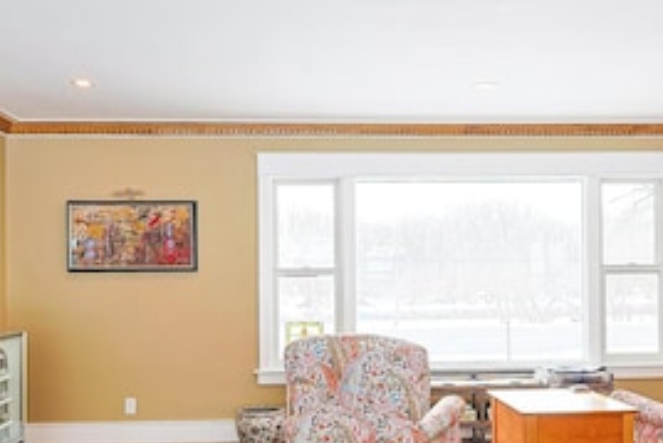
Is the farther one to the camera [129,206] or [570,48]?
[129,206]

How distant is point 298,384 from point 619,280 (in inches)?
139

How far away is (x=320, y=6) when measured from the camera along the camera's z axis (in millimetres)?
3575

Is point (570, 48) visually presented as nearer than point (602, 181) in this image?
Yes

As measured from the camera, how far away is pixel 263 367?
6.08m

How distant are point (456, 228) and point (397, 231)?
1.57 feet

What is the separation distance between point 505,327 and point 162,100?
10.3 feet

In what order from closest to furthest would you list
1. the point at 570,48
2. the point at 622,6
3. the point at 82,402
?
the point at 622,6 → the point at 570,48 → the point at 82,402

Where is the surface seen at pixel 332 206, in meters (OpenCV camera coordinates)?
(0.01, -0.10, 6.29)

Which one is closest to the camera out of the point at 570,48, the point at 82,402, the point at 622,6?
the point at 622,6

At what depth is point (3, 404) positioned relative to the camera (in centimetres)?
447

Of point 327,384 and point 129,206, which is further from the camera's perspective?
point 129,206

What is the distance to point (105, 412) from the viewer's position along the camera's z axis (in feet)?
19.7

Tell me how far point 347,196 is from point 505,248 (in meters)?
1.34

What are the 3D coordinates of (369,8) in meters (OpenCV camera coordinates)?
(0.17, -0.92, 3.61)

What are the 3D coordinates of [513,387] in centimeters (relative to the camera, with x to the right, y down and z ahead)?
(135, 124, 589)

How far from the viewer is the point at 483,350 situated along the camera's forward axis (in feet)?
20.8

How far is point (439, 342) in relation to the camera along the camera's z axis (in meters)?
6.33

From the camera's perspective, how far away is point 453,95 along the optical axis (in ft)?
17.4

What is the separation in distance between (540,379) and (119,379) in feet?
10.3

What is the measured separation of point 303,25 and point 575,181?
337 centimetres

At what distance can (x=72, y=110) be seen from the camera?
568 cm

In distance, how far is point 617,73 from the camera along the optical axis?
479cm
